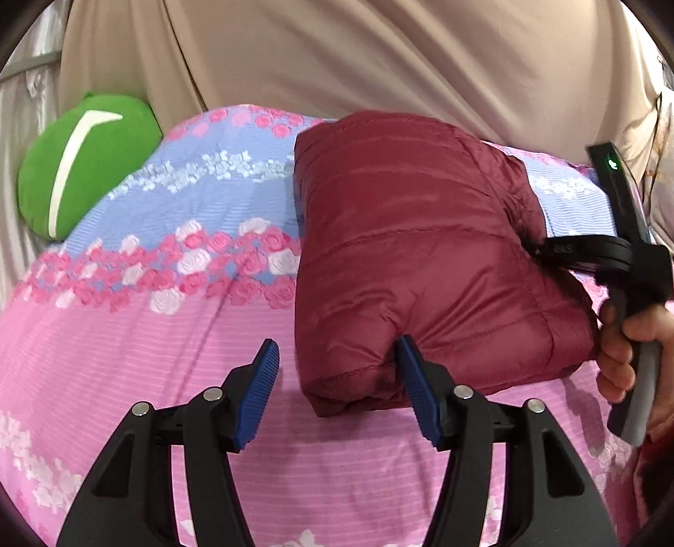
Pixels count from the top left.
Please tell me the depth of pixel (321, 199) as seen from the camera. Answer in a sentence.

Relative to the camera, pixel (321, 199) sits at a depth of 18.2 centimeters.

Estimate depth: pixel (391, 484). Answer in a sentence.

The photo places pixel (391, 484) at a depth of 11.5 centimeters.

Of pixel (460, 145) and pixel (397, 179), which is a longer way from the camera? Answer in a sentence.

Depth comparison of pixel (460, 145) and pixel (397, 179): the farther is pixel (460, 145).

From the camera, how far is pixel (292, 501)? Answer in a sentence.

Pixel (292, 501) lies at roughly 10.7 centimeters from the camera.

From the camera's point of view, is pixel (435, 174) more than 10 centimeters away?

Yes.

